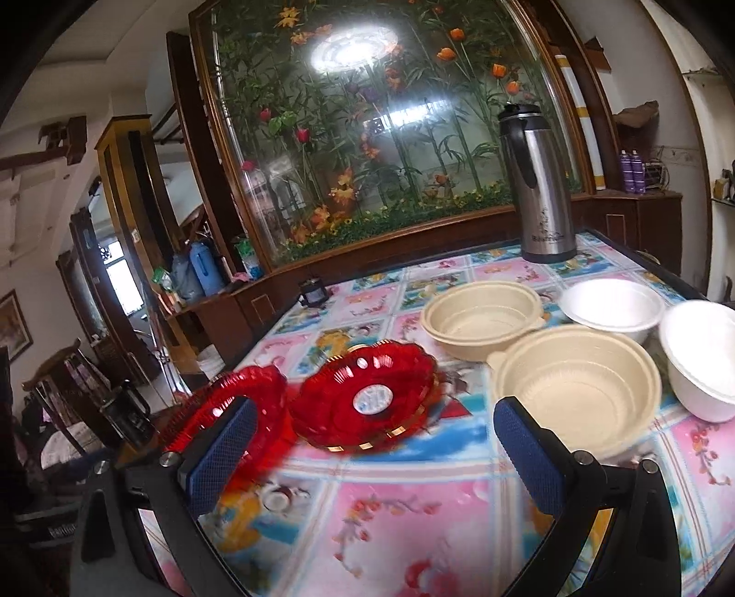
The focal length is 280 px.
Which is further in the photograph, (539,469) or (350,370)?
(350,370)

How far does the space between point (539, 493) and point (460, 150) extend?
1.429 m

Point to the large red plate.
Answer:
(222, 402)

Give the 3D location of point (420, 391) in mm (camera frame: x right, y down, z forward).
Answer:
(46, 76, 276)

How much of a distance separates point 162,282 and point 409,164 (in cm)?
182.8

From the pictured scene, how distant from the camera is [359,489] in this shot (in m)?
0.203

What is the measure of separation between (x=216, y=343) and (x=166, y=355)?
0.695 metres

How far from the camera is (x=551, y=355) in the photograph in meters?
0.230

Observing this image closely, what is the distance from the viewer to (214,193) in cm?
141.8

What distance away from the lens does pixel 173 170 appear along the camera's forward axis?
328.6 centimetres

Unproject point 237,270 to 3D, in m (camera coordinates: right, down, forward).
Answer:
(-0.843, -0.281, 1.580)

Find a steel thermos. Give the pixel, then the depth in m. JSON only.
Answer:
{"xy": [537, 183], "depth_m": 0.401}

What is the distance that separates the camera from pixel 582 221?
1059 mm

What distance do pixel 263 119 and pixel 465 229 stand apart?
1.232 meters

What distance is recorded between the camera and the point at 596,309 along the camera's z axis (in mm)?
268

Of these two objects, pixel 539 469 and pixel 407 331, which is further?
pixel 407 331

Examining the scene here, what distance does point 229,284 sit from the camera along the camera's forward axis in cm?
156.5

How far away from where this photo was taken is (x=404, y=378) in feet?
1.013

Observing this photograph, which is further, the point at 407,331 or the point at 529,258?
the point at 529,258
